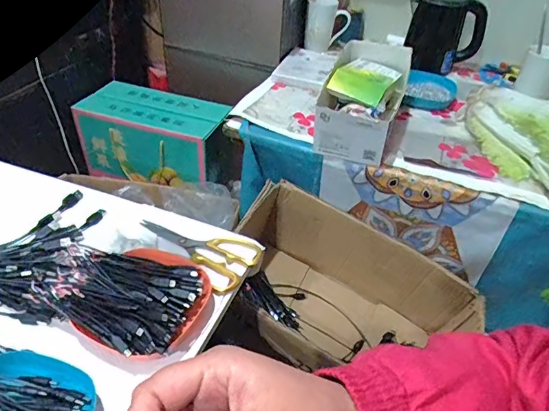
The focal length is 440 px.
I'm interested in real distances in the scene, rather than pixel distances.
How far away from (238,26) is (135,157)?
366 millimetres

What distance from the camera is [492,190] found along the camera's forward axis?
0.711 m

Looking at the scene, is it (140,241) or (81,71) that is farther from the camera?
(81,71)

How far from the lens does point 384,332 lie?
85.8 centimetres

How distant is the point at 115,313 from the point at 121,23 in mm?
934

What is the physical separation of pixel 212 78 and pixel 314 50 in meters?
0.253

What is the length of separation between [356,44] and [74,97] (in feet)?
2.108

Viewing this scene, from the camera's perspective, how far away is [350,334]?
33.56 inches

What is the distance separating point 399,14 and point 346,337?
73.1 cm

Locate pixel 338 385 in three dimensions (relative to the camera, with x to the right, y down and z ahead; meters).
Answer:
(0.038, 0.106, 0.256)

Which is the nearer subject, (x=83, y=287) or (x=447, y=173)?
(x=83, y=287)

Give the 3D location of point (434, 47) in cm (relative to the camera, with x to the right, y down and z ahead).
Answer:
(35.8, -35.4, 98.1)

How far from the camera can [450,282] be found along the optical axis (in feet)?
2.562

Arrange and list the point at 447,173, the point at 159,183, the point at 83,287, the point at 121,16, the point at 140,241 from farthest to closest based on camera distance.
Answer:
the point at 121,16 > the point at 159,183 > the point at 447,173 > the point at 140,241 > the point at 83,287

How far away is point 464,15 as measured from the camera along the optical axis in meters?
0.978

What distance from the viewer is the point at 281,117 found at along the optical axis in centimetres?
83.4

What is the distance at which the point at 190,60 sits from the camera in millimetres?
1055

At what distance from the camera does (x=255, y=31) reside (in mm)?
948

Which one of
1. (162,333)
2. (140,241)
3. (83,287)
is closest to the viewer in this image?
(162,333)

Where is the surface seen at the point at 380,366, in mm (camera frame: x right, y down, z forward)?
(69, 105, 285)

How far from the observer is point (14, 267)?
53.8 centimetres

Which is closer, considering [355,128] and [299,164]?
[355,128]

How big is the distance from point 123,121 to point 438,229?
668 mm
